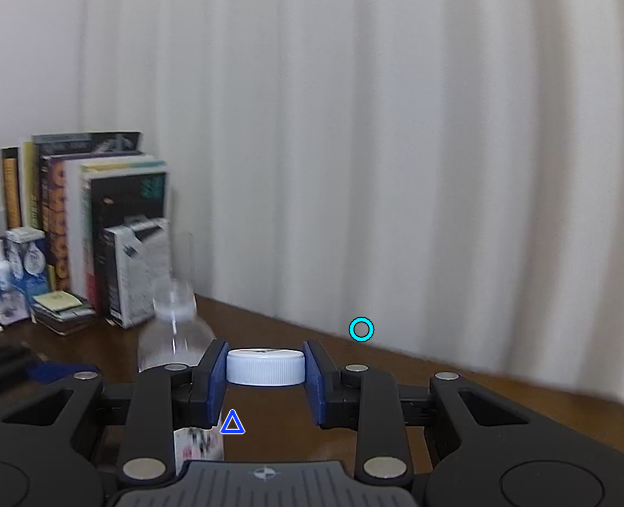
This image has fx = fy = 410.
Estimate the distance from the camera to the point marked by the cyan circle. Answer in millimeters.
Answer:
629 millimeters
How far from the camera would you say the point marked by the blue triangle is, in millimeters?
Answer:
398 millimeters
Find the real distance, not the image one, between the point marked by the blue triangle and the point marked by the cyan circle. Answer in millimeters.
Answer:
285 millimeters
